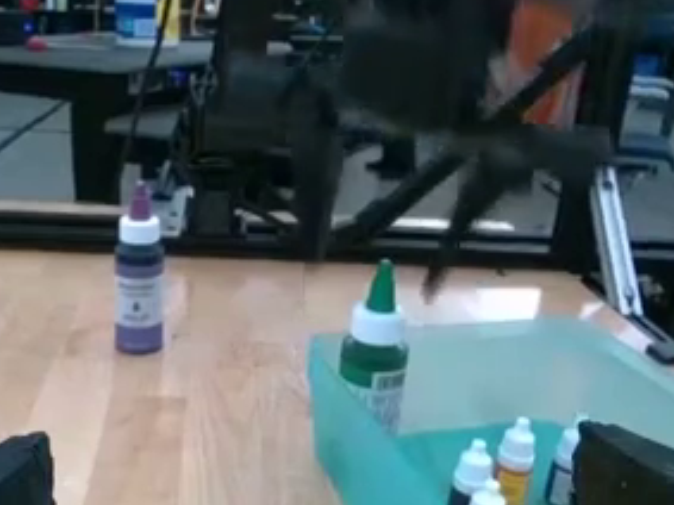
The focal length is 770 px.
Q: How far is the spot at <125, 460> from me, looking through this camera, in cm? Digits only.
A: 40.9
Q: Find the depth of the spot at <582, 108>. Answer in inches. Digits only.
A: 31.0
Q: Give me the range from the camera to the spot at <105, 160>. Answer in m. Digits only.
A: 1.089
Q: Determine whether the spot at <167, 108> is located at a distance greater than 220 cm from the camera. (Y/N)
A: N.
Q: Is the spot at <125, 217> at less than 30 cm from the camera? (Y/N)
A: N.
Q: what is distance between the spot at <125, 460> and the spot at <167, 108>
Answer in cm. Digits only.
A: 73.0
